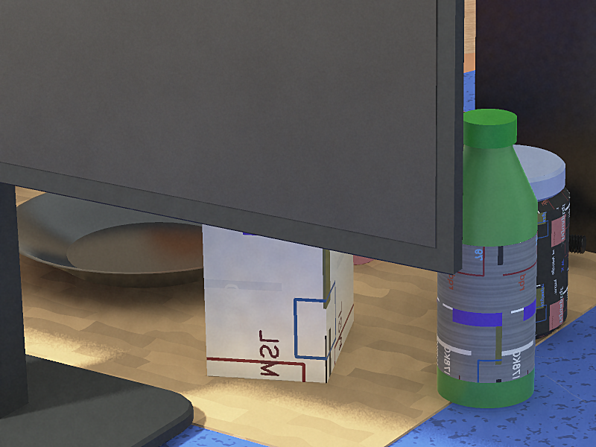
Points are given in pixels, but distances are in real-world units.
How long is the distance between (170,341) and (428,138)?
37.5 cm

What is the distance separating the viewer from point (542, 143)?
1.45 meters

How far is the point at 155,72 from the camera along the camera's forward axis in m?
1.06

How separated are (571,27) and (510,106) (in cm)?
7.5

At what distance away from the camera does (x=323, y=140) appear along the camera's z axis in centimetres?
101.5

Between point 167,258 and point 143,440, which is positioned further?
point 167,258

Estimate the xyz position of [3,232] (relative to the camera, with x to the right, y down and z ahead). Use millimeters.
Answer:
(-153, 4, 1172)

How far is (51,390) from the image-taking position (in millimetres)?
1231

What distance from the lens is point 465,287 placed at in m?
1.20

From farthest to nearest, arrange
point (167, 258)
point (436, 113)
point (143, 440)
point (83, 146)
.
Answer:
point (167, 258)
point (143, 440)
point (83, 146)
point (436, 113)

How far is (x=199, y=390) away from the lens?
1.25m

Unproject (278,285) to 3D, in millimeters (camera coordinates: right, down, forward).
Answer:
(-11, 34, 1242)

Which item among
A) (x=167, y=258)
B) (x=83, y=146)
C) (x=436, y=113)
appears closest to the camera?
(x=436, y=113)

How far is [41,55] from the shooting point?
3.578 ft

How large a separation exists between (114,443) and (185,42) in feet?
0.78

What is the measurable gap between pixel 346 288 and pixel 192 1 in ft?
1.04

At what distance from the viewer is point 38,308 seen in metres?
1.37

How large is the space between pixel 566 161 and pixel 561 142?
1.2cm

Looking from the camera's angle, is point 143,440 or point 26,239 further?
point 26,239

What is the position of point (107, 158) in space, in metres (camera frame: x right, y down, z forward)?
(-0.092, -0.031, 1.087)

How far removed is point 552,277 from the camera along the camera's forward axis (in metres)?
1.30

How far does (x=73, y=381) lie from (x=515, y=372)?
242 millimetres
